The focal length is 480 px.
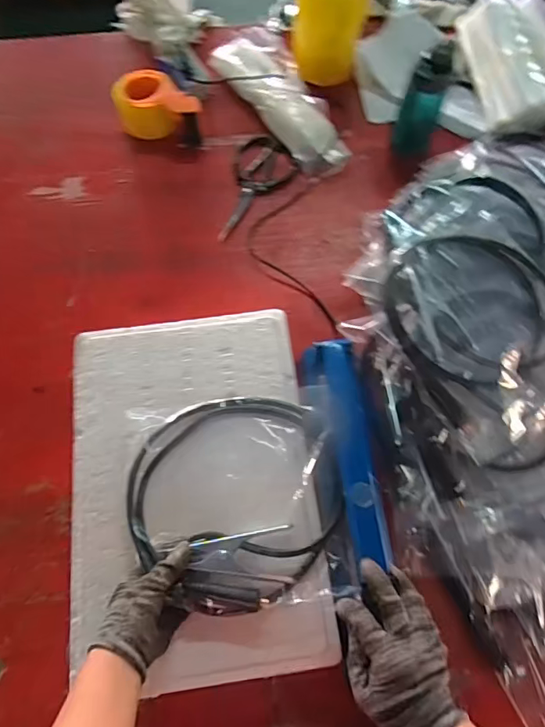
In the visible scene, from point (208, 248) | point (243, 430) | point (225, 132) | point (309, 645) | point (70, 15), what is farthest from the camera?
point (70, 15)

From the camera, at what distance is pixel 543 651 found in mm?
522

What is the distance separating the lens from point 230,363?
2.042 feet

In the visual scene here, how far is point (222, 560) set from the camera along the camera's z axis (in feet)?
1.69

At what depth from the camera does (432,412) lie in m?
0.59

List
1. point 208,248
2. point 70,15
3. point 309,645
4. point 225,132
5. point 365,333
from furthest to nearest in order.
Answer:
1. point 70,15
2. point 225,132
3. point 208,248
4. point 365,333
5. point 309,645

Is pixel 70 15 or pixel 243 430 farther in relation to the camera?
pixel 70 15

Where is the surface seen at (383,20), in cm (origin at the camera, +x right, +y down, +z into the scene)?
(21.1, -65.2, 91.4)

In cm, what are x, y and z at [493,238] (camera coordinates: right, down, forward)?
(31.0, -17.6, 67.2)

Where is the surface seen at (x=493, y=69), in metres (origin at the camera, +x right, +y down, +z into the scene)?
(0.405, -0.539, 0.878)

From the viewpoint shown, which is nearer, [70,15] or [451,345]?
[451,345]

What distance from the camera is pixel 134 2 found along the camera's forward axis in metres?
0.91

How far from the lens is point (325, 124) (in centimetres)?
81.6

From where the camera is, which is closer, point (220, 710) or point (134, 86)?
point (220, 710)

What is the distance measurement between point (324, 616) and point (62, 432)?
1.300 feet

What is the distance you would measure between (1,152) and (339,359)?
0.68 metres

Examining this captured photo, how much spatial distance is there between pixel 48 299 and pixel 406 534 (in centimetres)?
57.7

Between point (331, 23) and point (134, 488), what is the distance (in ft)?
2.63

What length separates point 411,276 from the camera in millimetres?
632

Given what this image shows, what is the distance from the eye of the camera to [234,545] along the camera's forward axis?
52.2 centimetres

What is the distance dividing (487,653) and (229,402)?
1.350 feet

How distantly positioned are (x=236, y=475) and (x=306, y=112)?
62.3 centimetres

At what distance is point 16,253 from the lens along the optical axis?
71.6 centimetres
